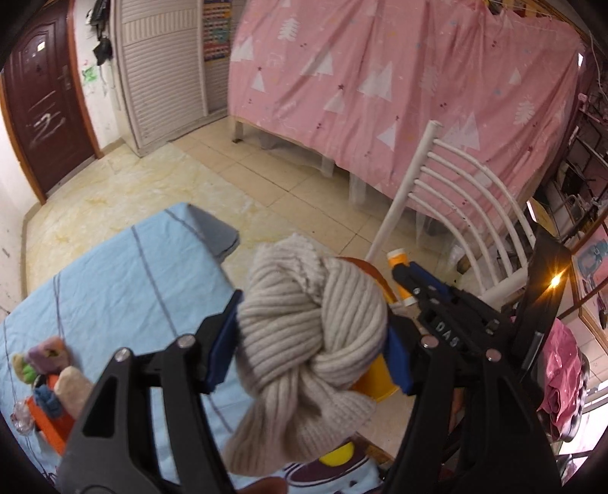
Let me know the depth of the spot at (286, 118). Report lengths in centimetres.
132.4

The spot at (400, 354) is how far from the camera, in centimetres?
7.4

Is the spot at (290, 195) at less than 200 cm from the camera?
Yes.

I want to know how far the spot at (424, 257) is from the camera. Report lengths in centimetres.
123.9

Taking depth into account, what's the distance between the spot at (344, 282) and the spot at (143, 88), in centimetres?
208.4

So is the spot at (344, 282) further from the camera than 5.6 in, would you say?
No.

